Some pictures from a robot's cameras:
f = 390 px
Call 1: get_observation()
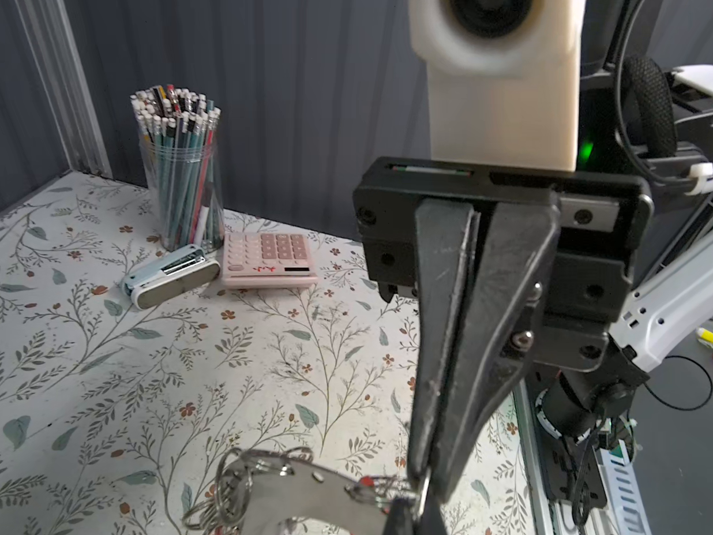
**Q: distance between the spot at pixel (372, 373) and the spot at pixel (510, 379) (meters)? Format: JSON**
{"result_m": 0.362}

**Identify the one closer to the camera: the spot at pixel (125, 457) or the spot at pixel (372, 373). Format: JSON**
{"result": "spot at pixel (125, 457)"}

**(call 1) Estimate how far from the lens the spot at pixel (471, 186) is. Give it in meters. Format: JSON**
{"result_m": 0.128}

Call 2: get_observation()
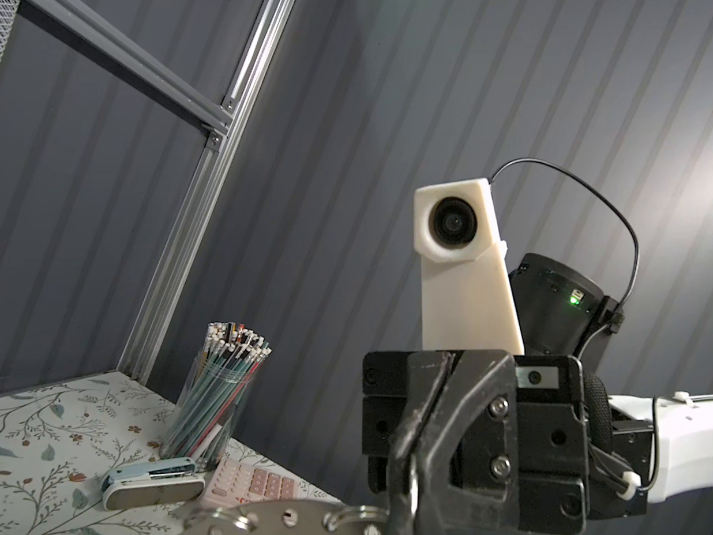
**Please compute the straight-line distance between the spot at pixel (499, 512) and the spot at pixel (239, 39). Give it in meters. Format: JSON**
{"result_m": 0.780}

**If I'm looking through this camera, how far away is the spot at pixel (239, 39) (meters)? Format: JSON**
{"result_m": 0.725}

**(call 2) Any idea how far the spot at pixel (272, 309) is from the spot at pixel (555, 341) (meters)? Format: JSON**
{"result_m": 0.577}

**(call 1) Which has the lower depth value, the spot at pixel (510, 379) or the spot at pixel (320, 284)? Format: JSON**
{"result": "spot at pixel (510, 379)"}

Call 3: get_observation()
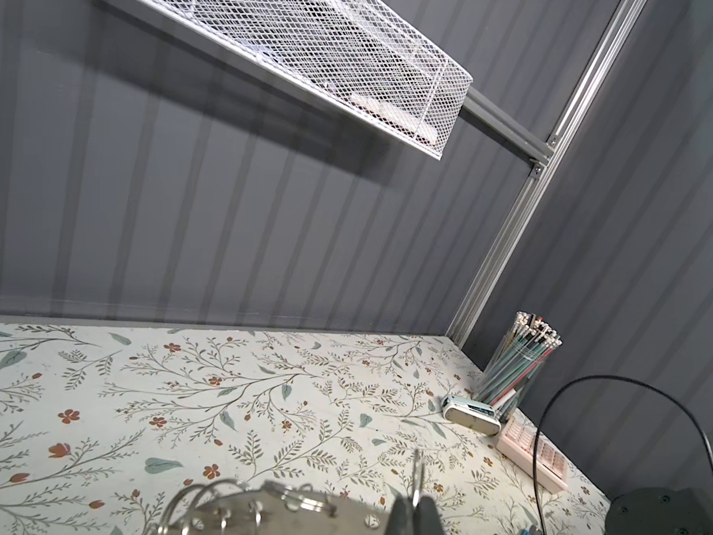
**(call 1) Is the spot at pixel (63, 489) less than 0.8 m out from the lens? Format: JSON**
{"result": true}

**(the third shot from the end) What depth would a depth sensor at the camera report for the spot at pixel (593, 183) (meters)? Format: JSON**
{"result_m": 0.120}

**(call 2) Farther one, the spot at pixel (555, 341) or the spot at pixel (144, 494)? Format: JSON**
{"result": "spot at pixel (144, 494)"}

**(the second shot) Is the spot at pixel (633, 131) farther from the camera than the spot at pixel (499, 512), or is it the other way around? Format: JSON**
{"result": "spot at pixel (633, 131)"}

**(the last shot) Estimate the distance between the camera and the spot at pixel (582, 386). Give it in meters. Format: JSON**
{"result_m": 0.706}

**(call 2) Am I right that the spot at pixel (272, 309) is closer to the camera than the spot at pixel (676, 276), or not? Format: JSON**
{"result": false}

